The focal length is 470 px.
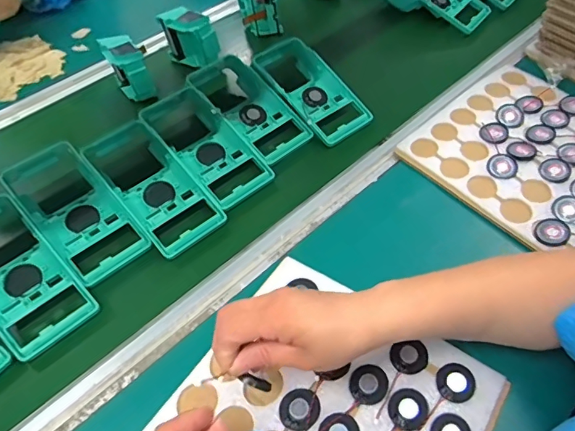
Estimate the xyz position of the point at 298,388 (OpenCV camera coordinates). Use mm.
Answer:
(11, 152, 411)

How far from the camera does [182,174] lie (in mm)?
575

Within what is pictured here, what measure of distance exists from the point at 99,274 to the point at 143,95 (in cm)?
29.5

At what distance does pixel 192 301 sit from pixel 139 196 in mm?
154

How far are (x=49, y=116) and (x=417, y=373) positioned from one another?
2.506 feet

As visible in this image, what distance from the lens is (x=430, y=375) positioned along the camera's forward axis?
399 millimetres

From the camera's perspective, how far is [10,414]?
0.47 metres

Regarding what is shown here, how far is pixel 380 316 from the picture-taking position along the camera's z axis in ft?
1.09

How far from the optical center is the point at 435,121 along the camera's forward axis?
0.59 meters

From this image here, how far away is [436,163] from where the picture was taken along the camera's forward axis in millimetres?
549

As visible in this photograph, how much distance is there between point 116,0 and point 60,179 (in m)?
0.61

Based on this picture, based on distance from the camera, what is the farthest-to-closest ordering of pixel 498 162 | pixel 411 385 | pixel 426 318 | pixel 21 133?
pixel 21 133, pixel 498 162, pixel 411 385, pixel 426 318

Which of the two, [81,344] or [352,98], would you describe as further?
[352,98]

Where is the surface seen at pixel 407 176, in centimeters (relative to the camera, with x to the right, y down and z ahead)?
(14.8, -4.8, 55.8)

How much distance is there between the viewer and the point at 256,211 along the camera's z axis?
568 millimetres

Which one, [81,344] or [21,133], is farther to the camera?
[21,133]

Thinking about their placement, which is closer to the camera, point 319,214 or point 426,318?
point 426,318

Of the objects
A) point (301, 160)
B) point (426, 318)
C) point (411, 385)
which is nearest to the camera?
point (426, 318)

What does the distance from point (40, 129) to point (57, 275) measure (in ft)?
1.47

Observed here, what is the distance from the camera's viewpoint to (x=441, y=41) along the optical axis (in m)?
0.76

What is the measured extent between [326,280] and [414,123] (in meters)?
0.27

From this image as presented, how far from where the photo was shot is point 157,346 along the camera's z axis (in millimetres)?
467

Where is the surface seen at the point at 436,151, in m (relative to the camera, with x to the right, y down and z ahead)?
(0.186, -0.080, 0.561)
